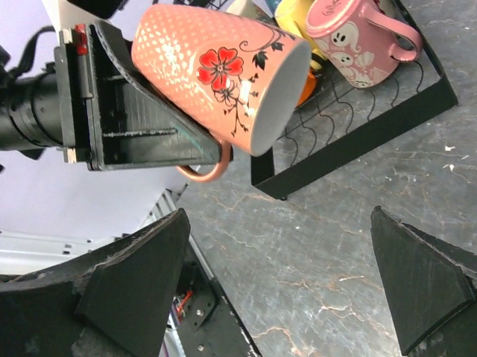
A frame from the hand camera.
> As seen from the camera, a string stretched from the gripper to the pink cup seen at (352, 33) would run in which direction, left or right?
Right
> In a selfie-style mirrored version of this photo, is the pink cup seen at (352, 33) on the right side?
No
